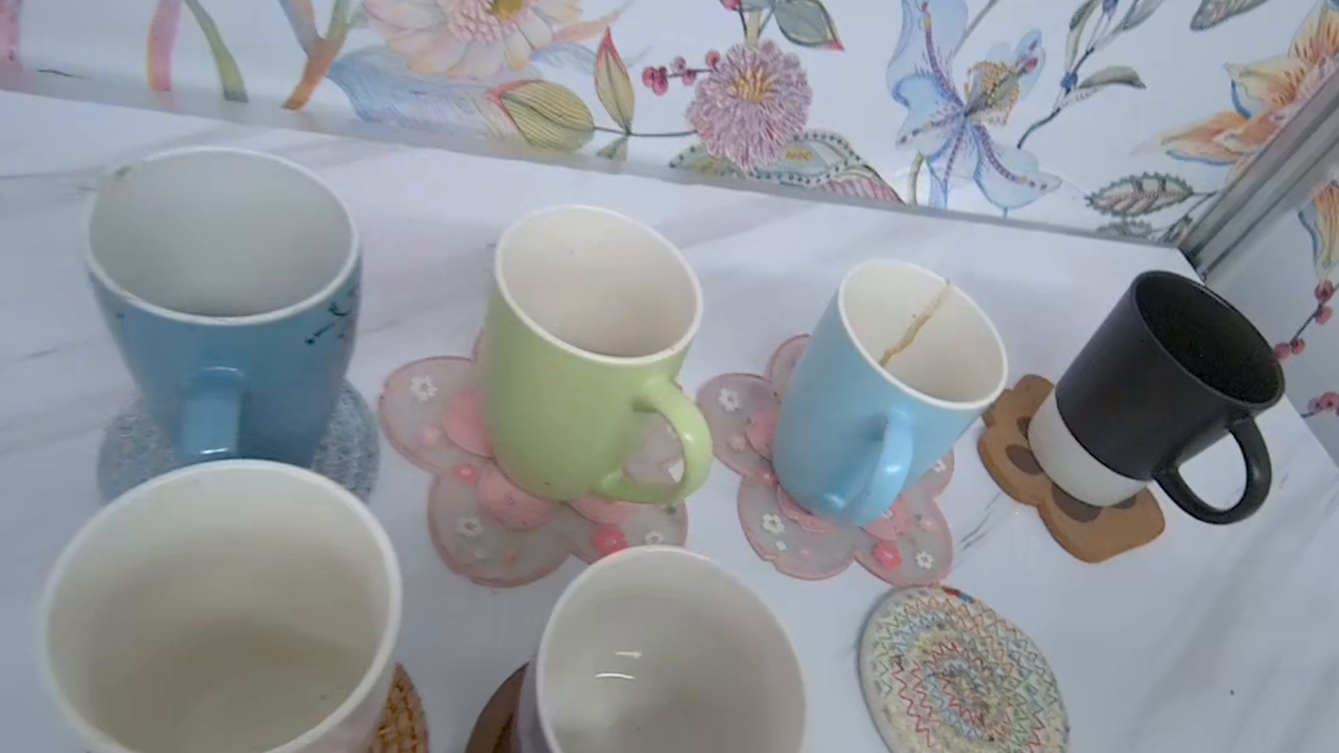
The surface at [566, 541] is 0.0 cm above the tabletop.
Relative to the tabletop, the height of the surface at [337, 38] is 2.6 cm.
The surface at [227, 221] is 9.7 cm above the tabletop.
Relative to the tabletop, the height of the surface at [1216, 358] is 8.7 cm.
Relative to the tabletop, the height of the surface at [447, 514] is 0.0 cm.
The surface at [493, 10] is 5.7 cm above the tabletop.
